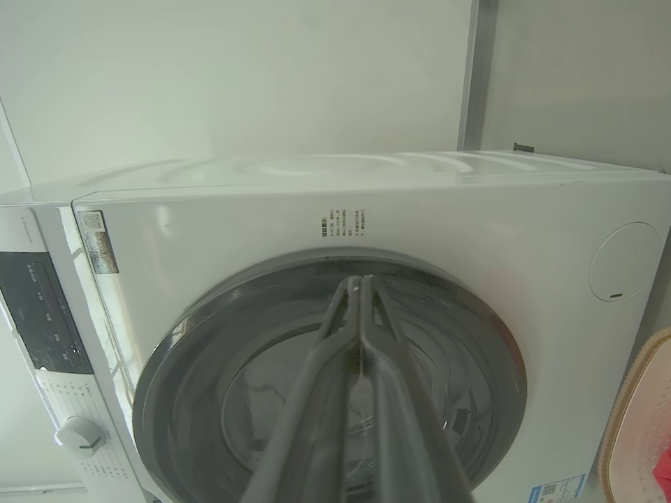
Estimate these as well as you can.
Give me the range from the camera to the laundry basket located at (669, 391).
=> 32.3 cm.
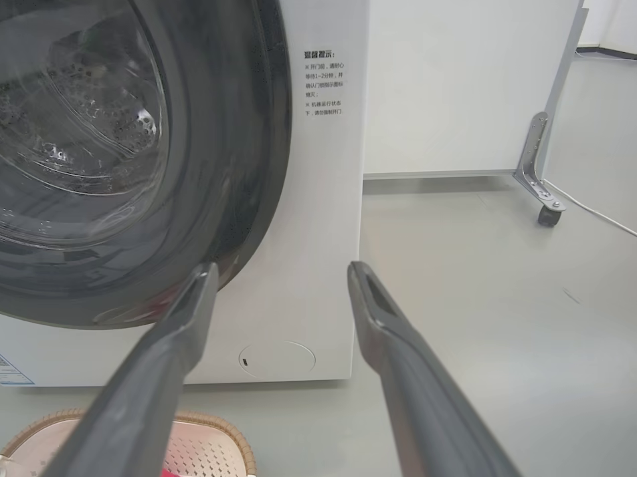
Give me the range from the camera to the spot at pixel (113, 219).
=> 32.7 cm.
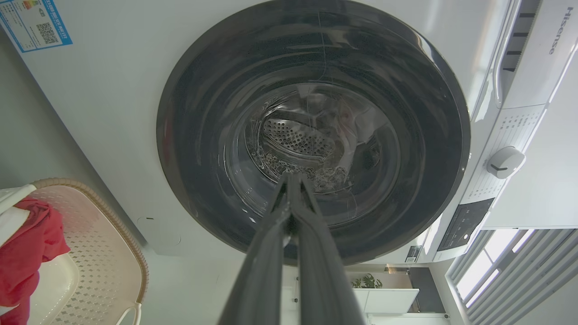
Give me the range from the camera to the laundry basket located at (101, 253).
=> 40.2 cm.
